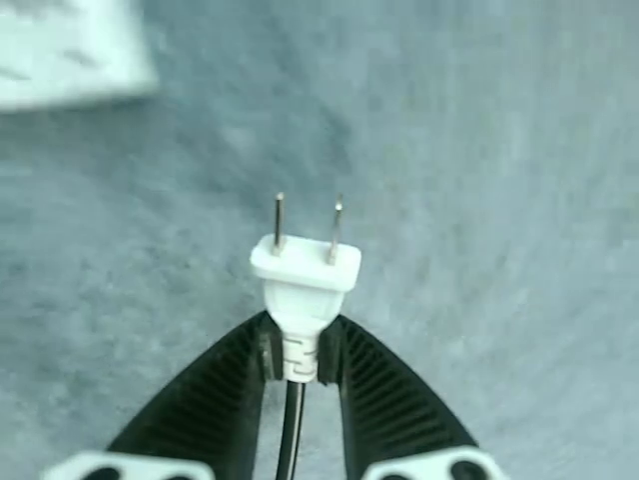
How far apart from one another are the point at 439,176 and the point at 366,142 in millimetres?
27

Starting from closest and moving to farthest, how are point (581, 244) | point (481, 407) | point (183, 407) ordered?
point (183, 407), point (581, 244), point (481, 407)

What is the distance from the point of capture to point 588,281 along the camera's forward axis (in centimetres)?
16.6

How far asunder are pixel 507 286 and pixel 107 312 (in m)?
0.145

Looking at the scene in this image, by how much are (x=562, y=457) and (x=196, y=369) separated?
0.566 feet

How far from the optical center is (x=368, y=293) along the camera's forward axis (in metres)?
0.164

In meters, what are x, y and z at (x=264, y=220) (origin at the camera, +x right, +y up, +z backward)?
(-0.023, 0.007, -0.153)

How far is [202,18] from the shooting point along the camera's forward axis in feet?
0.433

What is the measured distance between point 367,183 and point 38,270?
11.8cm

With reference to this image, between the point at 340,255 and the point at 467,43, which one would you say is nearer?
the point at 340,255

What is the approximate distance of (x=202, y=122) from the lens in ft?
0.465

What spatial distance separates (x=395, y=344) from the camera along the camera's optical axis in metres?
0.171

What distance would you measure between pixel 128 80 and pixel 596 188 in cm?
15.6

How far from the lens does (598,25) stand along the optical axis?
0.137 m

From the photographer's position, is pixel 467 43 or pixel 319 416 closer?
pixel 467 43

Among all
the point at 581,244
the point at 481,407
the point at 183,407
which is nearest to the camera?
the point at 183,407

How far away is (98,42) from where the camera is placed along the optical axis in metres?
0.133

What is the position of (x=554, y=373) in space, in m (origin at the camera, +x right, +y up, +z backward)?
(0.088, -0.053, -0.179)

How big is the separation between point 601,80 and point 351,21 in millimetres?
81

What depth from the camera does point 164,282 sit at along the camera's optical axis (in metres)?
0.160

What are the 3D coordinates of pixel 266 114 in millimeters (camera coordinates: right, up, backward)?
(-21, 39, -142)

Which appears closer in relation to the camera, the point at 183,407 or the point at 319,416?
the point at 183,407

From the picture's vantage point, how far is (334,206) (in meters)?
0.152
